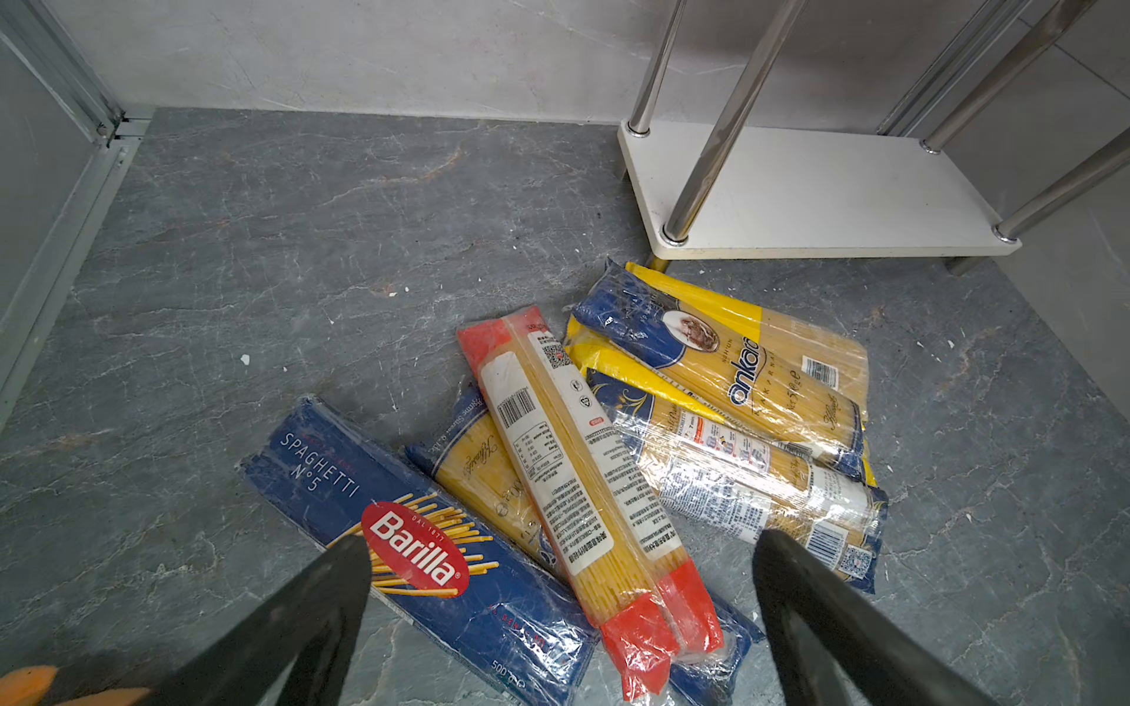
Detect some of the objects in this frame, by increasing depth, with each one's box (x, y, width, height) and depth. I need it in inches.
1. red pasta package: [458, 307, 266, 394]; 9.8 in
2. blue spaghetti box: [240, 397, 359, 309]; 10.0 in
3. blue yellow pasta package: [587, 369, 301, 223]; 12.8 in
4. blue yellow pasta package: [573, 261, 292, 219]; 13.7 in
5. blue yellow pasta package: [626, 262, 243, 161]; 15.9 in
6. white metal shelf rack: [619, 0, 511, 271]; 17.9 in

